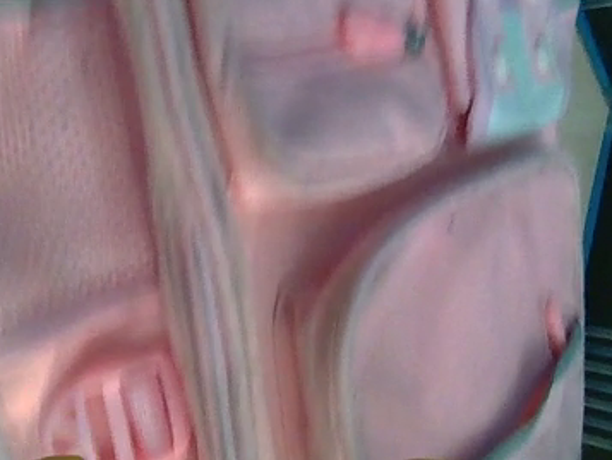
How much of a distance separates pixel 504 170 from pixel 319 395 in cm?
12.7

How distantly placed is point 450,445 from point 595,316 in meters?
0.566

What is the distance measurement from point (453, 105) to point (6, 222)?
0.560 feet

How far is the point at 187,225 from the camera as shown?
0.152 m

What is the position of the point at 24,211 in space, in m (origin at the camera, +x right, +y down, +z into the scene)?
(-0.062, -0.004, 0.142)

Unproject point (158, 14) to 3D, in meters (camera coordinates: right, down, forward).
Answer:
(-0.033, -0.048, 0.147)

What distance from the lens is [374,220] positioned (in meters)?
0.203

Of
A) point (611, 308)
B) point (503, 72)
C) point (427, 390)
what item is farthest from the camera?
point (611, 308)

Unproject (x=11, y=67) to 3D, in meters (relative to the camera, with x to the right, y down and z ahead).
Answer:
(-0.061, -0.034, 0.133)

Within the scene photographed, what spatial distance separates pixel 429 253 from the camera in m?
0.212

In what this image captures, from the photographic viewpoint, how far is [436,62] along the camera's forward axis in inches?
9.65

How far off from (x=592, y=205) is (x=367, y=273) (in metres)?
0.644

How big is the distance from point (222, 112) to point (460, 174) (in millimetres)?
114

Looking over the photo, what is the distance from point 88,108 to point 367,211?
8.9 cm

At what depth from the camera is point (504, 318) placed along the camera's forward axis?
0.871 ft

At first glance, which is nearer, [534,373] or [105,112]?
[105,112]

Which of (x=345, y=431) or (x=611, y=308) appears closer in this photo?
(x=345, y=431)

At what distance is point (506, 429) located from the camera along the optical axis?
251 mm

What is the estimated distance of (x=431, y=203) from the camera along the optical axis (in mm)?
216

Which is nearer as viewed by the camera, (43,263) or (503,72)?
(43,263)

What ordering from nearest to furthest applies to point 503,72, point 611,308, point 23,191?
point 23,191 → point 503,72 → point 611,308

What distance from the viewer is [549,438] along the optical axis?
0.287 meters

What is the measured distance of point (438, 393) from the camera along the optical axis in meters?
0.215
